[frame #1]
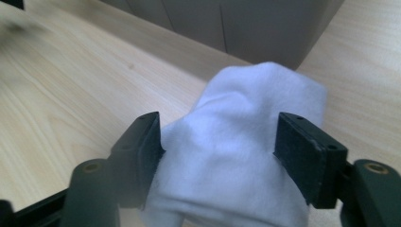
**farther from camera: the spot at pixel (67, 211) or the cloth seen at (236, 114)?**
cloth seen at (236, 114)

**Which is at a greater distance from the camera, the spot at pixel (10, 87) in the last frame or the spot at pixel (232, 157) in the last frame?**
spot at pixel (10, 87) in the last frame

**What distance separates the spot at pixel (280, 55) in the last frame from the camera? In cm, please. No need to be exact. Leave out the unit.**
14

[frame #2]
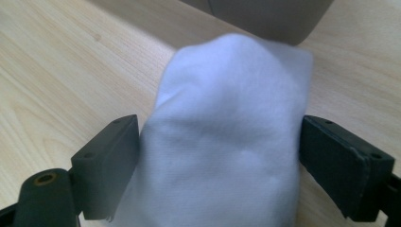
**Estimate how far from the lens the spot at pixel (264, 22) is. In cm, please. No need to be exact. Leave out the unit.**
10

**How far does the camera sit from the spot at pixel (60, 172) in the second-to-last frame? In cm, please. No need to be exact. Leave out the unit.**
15

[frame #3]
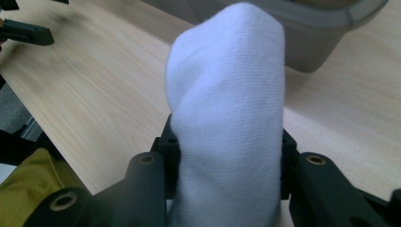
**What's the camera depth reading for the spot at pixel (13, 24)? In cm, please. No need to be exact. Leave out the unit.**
21

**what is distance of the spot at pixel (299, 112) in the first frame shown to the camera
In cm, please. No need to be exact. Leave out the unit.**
10

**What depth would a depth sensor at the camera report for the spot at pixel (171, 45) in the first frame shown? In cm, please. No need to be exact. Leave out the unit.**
19

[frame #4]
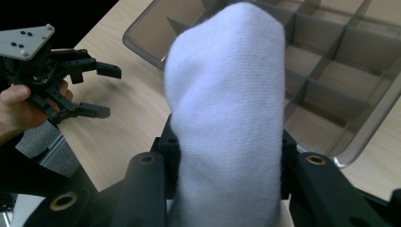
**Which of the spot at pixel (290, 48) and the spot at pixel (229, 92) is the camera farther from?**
spot at pixel (290, 48)

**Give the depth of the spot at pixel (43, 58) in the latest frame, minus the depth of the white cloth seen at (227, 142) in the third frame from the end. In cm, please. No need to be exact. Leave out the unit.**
18

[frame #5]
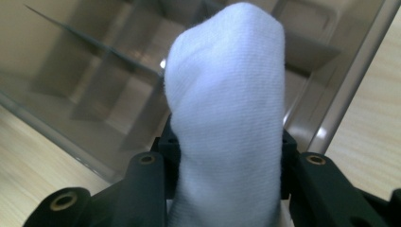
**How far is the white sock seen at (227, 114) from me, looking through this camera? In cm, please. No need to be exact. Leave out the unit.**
7

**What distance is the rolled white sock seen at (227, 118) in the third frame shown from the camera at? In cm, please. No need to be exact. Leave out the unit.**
7

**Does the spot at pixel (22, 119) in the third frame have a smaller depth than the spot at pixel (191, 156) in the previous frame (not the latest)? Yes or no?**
no

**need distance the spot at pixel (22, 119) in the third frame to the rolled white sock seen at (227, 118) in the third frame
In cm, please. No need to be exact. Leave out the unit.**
163

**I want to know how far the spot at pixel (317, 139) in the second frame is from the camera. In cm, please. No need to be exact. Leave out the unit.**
8

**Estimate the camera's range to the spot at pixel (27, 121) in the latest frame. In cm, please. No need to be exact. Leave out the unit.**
15

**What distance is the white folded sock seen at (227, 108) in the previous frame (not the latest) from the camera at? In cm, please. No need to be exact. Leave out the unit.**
7

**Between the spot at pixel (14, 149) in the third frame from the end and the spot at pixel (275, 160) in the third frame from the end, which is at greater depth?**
spot at pixel (14, 149) in the third frame from the end

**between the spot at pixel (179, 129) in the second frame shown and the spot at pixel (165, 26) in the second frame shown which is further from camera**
spot at pixel (165, 26) in the second frame shown

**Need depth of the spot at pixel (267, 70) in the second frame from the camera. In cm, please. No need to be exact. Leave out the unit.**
10

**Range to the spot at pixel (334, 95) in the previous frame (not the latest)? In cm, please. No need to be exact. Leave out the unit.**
21

